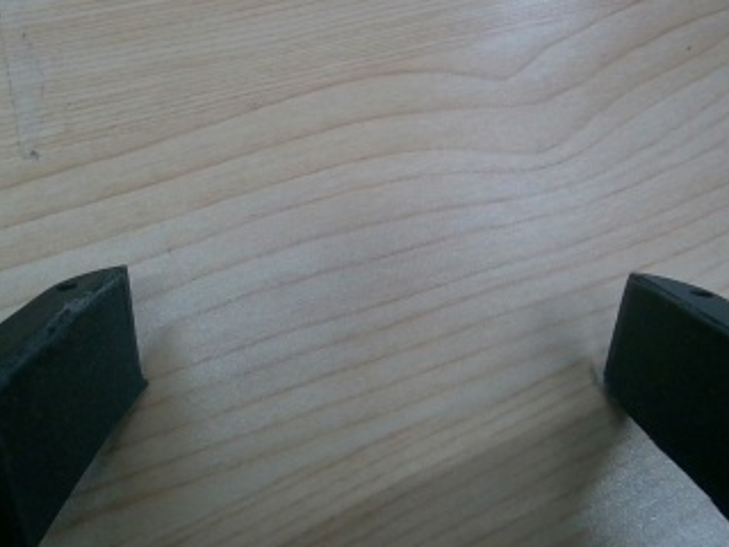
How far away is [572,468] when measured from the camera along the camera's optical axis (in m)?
0.097

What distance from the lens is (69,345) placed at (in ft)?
0.212

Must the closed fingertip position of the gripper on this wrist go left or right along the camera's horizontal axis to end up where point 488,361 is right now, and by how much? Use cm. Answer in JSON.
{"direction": "right", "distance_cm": 2.5}

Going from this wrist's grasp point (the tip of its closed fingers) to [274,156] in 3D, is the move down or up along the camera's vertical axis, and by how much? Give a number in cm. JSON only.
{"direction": "up", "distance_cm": 3.6}

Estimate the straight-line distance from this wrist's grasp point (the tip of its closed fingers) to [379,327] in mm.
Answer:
10

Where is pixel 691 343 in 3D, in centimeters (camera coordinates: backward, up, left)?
(-7.5, -1.0, -4.7)

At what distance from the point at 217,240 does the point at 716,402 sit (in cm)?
9.3

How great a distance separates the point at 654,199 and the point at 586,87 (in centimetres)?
3.6

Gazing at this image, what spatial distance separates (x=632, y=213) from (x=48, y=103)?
0.482 ft

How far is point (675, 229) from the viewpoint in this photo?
12.1cm

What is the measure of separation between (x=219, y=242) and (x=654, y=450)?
3.87 inches

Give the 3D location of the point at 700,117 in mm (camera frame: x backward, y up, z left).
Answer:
(-135, 41, -87)

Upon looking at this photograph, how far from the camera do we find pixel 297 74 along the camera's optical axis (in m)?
0.131

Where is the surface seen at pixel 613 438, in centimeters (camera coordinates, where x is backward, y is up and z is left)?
(-10.0, -3.2, -4.8)

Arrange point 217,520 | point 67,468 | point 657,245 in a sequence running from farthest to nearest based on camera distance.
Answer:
point 657,245 → point 217,520 → point 67,468

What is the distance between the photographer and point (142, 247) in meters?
0.107

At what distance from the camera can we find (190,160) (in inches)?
4.63

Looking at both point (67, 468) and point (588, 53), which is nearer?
point (67, 468)

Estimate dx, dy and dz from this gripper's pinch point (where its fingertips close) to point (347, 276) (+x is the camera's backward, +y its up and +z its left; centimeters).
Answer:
(0.5, 0.7, 0.5)

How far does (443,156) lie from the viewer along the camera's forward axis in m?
0.124

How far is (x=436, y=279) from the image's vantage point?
0.110 meters

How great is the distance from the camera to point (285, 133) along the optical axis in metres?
0.123

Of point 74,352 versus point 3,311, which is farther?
point 3,311

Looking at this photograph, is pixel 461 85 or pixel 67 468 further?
pixel 461 85

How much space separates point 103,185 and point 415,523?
10.0cm

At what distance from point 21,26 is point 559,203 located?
0.151 metres

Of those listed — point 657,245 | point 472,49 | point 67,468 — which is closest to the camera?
point 67,468
